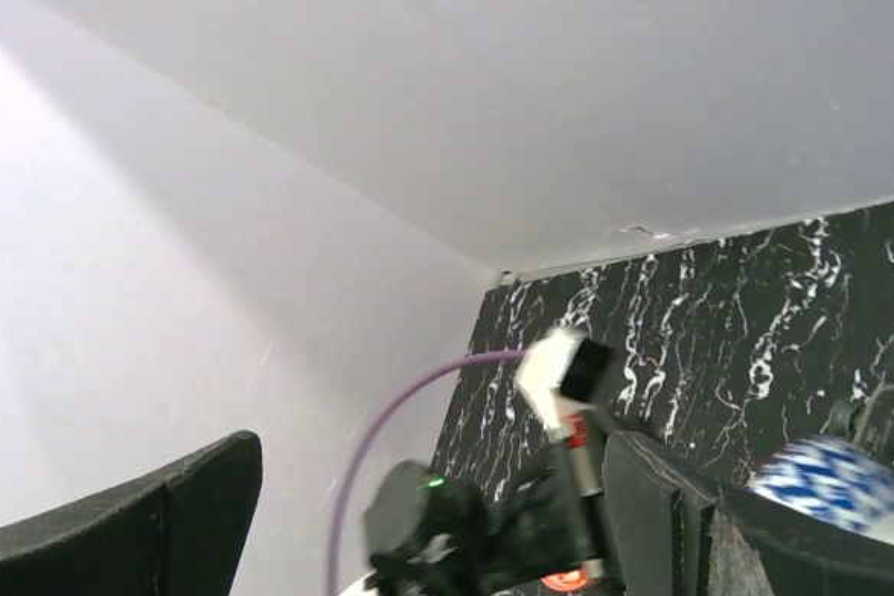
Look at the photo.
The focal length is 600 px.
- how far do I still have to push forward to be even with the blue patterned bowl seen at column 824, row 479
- 5.9 centimeters.
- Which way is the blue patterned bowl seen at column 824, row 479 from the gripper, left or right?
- Right.
